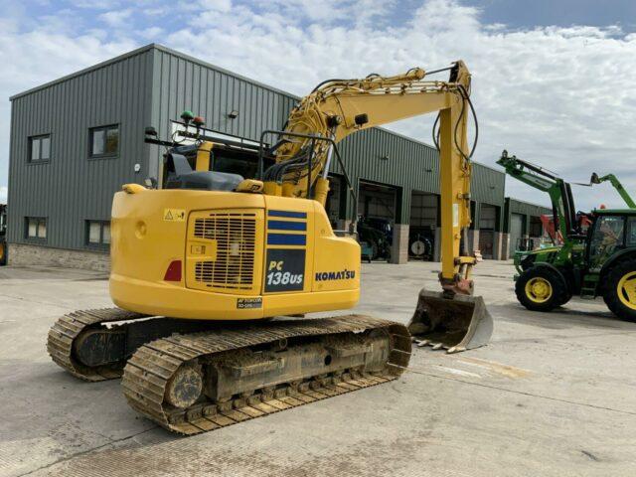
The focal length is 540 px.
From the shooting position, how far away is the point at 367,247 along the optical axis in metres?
28.6

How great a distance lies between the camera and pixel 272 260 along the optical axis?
473cm

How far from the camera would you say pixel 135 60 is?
52.4ft

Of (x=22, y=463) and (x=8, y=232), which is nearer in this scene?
(x=22, y=463)

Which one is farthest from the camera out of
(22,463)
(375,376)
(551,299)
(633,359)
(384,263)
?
(384,263)

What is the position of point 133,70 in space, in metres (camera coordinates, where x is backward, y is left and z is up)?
(-16.03, 5.48, 5.00)

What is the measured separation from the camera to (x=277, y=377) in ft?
16.4

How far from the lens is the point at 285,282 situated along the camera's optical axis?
488cm

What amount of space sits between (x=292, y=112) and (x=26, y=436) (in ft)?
13.9

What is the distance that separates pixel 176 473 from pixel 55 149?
18287mm

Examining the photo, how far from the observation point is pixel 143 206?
4.75 meters

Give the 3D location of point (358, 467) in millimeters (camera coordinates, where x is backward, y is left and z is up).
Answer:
(-3777, -282, -1603)

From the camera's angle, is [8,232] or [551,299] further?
[8,232]

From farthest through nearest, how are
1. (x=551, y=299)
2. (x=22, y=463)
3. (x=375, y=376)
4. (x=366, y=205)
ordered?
(x=366, y=205) → (x=551, y=299) → (x=375, y=376) → (x=22, y=463)

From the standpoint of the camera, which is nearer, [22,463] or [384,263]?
[22,463]

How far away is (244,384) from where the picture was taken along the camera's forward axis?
4.70 m

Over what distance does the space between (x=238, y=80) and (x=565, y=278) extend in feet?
37.9

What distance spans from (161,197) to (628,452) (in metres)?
4.30

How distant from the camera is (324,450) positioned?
13.3 feet

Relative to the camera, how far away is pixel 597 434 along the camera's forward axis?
4.60 metres

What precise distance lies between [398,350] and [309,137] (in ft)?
8.98

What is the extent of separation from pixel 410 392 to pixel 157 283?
2832 mm

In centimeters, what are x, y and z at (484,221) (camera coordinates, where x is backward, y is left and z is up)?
(-4478, -1381, 144)
